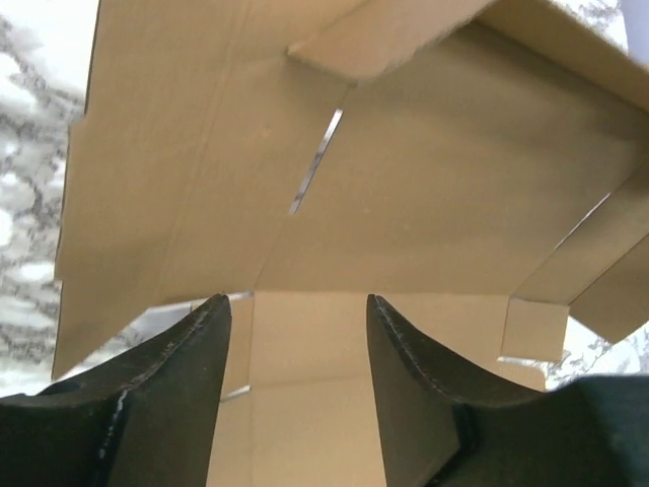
What's the camera's distance to the cardboard at (432, 183) (cm)?
26.0 centimetres
what depth is point (493, 141) at
Answer in cm.
25.4 centimetres
Tell me how far into the scene point (454, 194) sits, measured from the camera. Answer in cm.
27.4 centimetres
Which one is more distant from the lens: point (558, 181) or point (185, 41)?
point (558, 181)
Depth estimate for point (412, 405), please. Answer in cm.
8.2 centimetres
I want to know how far point (469, 90) is from the camera. Answer in cm.
22.2 centimetres
Distance from camera to point (350, 320): does it exceed 50 centimetres? True or false?
false
